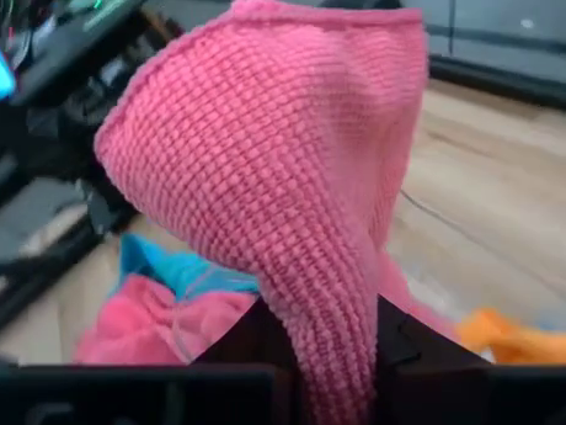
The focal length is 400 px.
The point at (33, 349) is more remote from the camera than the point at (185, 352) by 20 cm.
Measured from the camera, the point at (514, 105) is 37 cm away.
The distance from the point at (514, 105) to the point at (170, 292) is 37 cm.
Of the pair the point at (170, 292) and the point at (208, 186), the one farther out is the point at (170, 292).
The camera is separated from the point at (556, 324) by 25 cm.
